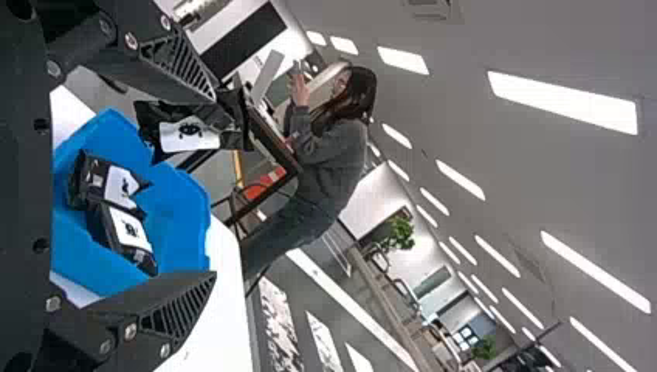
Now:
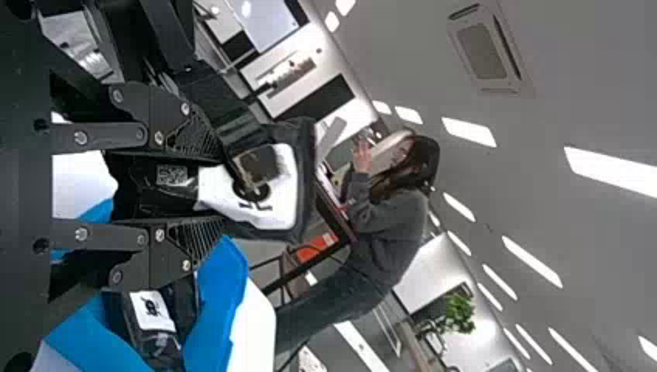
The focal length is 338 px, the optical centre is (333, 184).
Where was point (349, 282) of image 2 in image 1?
[299, 211]
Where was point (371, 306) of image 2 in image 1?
[322, 231]
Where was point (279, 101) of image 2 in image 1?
[205, 34]
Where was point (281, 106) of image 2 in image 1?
[207, 40]
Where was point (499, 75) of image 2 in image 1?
[430, 1]
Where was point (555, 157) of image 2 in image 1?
[480, 82]
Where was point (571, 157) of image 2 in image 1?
[493, 81]
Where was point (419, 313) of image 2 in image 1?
[365, 239]
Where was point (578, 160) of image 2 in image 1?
[499, 84]
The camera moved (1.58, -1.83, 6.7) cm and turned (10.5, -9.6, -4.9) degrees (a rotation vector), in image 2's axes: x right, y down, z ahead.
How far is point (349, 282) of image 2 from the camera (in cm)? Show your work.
Match in image 1: (299, 211)
Lens distortion: small
Corrected for the turn = (299, 211) rotated by (-10.5, 9.6, 4.9) degrees = (351, 274)
Shift in y = 274 - 282 = -8 px, too small to triangulate
Depth by eye ≈ 149.5 cm
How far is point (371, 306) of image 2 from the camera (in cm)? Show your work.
Match in image 1: (322, 231)
Lens distortion: small
Corrected for the turn = (322, 231) rotated by (-10.5, 9.6, 4.9) degrees = (373, 299)
Shift in y = 299 - 306 = -7 px, too small to triangulate
Depth by eye ≈ 149.7 cm
